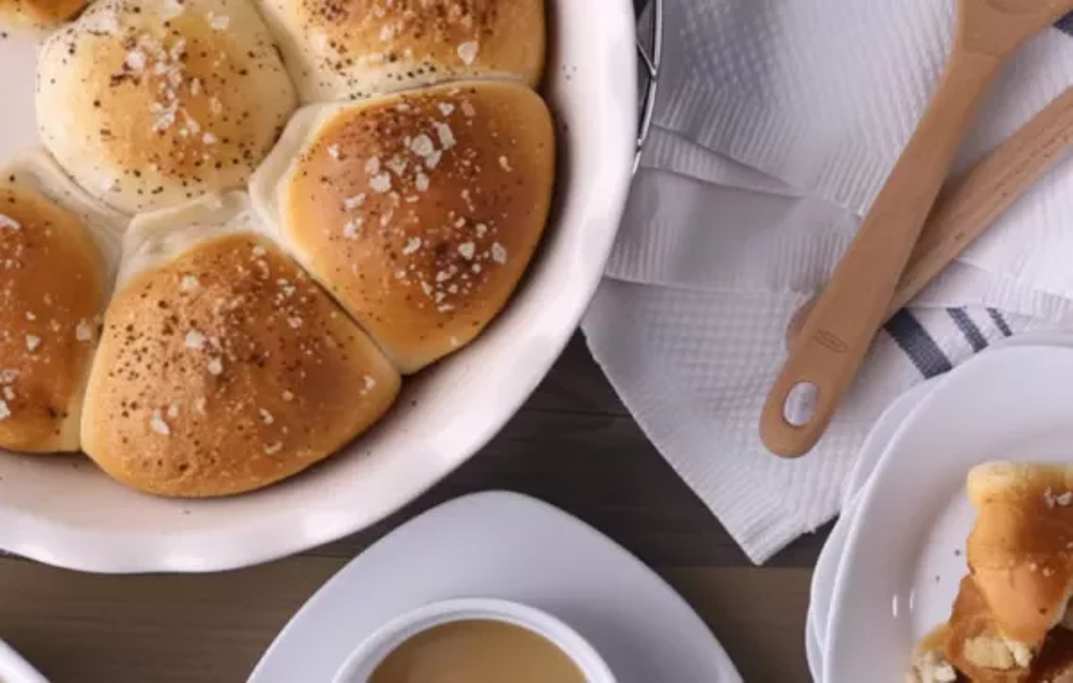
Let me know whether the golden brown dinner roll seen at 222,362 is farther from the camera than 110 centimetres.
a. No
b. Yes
a
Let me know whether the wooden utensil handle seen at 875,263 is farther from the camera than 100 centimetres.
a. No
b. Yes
a
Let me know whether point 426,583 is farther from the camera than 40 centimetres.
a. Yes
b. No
a
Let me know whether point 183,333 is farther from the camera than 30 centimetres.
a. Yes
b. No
a
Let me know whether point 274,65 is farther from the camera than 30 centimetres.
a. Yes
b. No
a
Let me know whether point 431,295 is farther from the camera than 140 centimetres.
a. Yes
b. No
b
